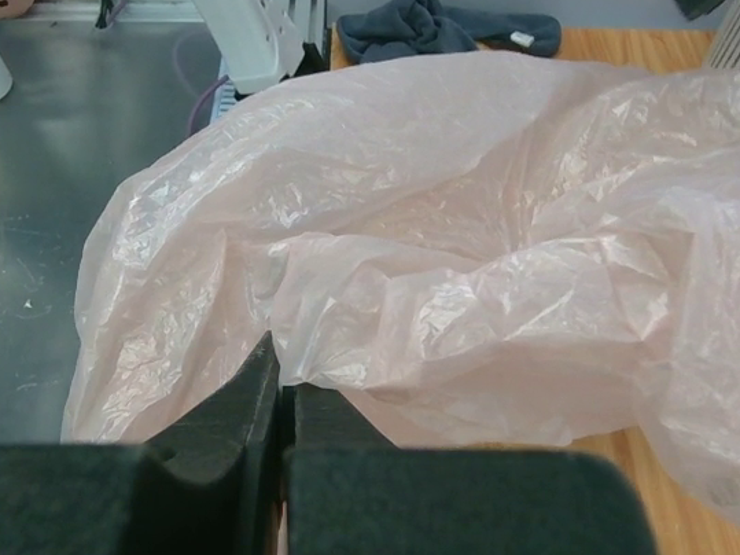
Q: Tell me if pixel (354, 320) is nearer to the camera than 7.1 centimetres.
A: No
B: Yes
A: A: No
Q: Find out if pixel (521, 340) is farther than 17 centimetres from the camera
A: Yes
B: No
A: B: No
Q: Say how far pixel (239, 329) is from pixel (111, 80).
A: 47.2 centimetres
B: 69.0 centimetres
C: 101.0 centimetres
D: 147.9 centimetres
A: B: 69.0 centimetres
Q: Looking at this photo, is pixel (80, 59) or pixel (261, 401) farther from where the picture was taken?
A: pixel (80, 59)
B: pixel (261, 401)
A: A: pixel (80, 59)
